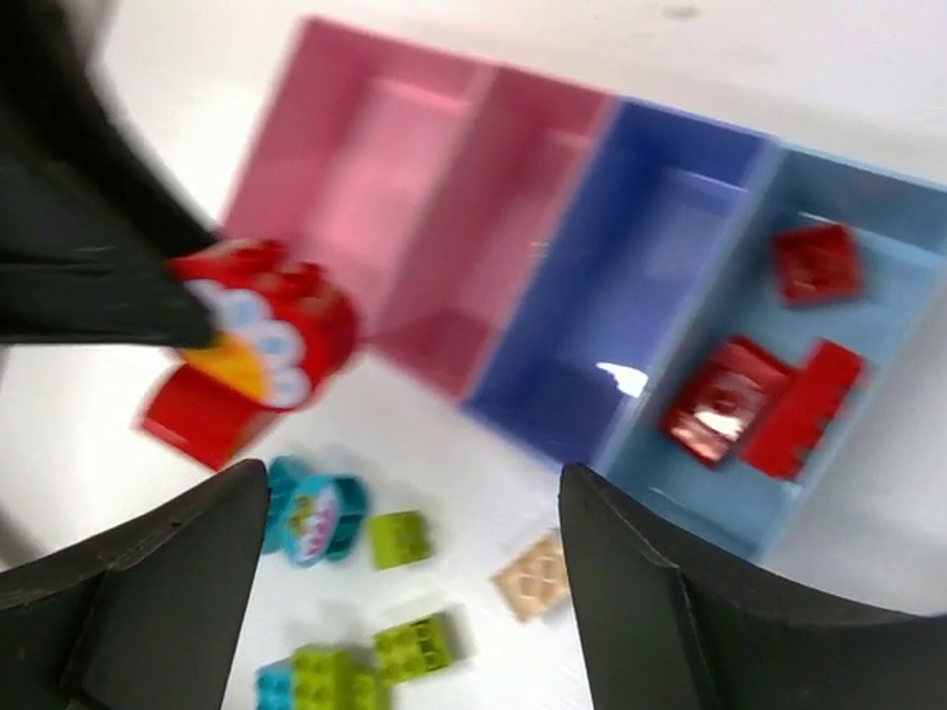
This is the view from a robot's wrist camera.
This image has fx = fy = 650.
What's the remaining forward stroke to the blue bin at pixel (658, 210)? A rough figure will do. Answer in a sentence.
Only counting the approach direction, the blue bin at pixel (658, 210) is forward of the fingertip plane by 22 cm.

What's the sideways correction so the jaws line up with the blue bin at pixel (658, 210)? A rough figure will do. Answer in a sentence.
Seen from the wrist camera, the blue bin at pixel (658, 210) is offset from the fingertips by 13 cm to the right.

